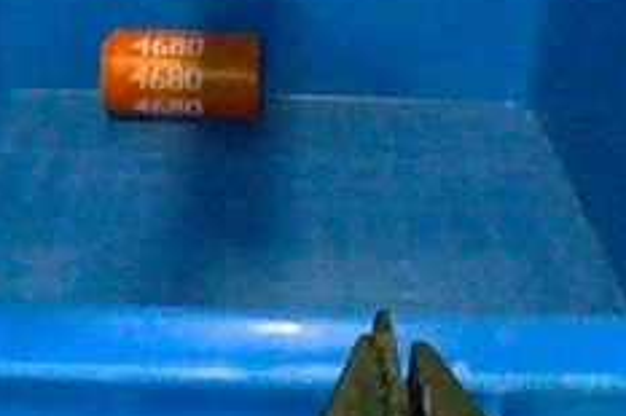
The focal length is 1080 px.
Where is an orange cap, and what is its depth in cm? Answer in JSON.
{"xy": [159, 73], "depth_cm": 54.3}
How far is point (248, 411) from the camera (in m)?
0.15
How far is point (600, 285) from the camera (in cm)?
44.1
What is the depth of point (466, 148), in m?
0.55
